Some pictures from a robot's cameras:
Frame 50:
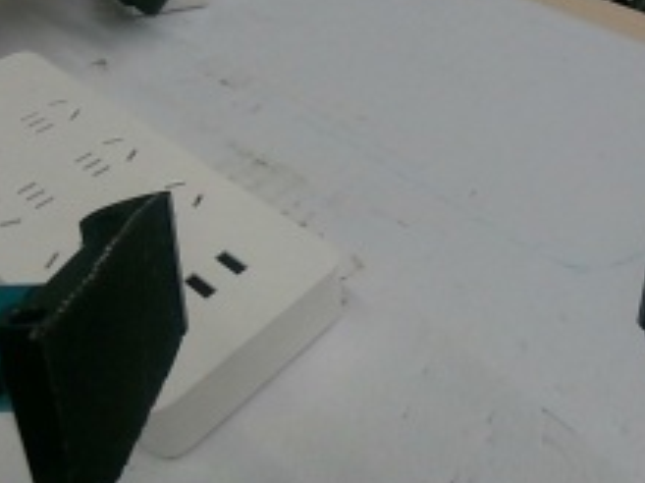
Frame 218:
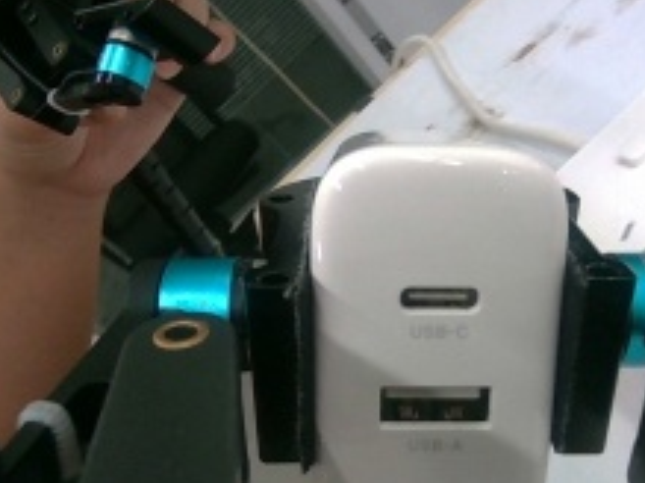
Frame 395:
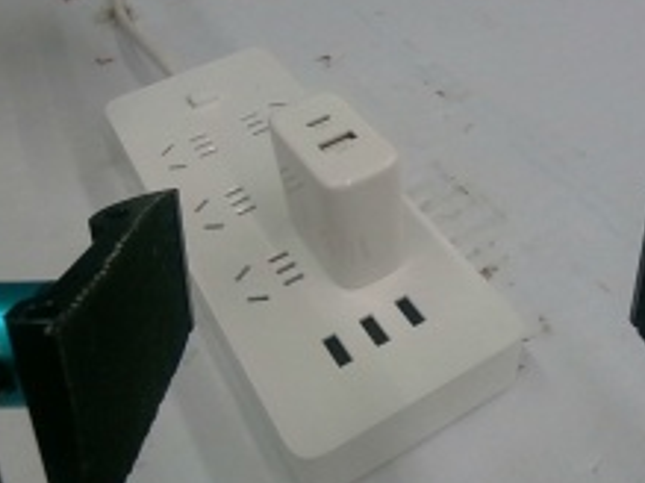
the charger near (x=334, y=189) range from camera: 18.9 cm
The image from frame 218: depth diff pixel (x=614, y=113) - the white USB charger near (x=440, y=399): 21.1 cm
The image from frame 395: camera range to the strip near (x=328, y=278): 22.6 cm
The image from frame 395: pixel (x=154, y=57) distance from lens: 38.2 cm
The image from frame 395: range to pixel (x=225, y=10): 42.9 cm
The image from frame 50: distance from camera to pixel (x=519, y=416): 21.1 cm
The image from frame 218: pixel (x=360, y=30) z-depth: 208.8 cm
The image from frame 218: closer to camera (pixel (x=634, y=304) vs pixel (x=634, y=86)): pixel (x=634, y=304)
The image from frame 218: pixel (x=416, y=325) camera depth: 8.5 cm
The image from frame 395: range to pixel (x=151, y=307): 10.0 cm
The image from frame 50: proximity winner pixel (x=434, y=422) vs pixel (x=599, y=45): pixel (x=434, y=422)
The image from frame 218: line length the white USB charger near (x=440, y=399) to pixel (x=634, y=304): 2.9 cm
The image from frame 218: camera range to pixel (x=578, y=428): 8.6 cm
